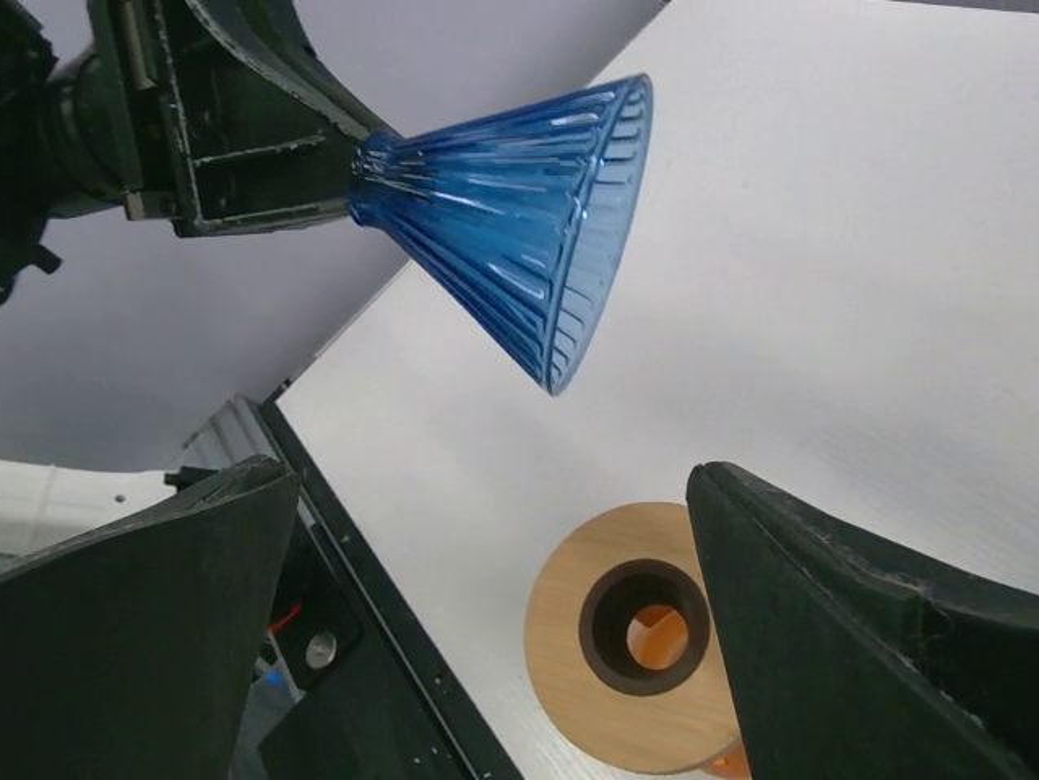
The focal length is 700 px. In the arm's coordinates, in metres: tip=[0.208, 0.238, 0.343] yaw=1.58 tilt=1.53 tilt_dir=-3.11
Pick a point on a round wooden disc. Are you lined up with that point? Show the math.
Round wooden disc: pixel (643, 719)
Spot straight below the gripper: (793, 745)
Offset right in the image ≈ -0.037 m
Offset up in the image ≈ -0.009 m (measured parallel to the ground, though from here the point appears above the landing spot)
Image right, in the arm's axes = (cos(yaw), sin(yaw)) = (cos(1.58), sin(1.58)) = (-0.009, 1.000)
Image up, in the arm's axes = (-sin(yaw), cos(yaw)) = (-1.000, -0.009)
Move = offset right × image right + offset up × image up = -0.037 × (-0.009, 1.000) + (-0.009) × (-1.000, -0.009) = (0.009, -0.037) m
Goal = tip + move = (0.208, 0.238) + (0.009, -0.037) = (0.217, 0.201) m
Distance to move = √(0.009² + (-0.037)²) = 0.038 m
Lined up (within 0.02 m)? 0.038 ≥ 0.02, so no
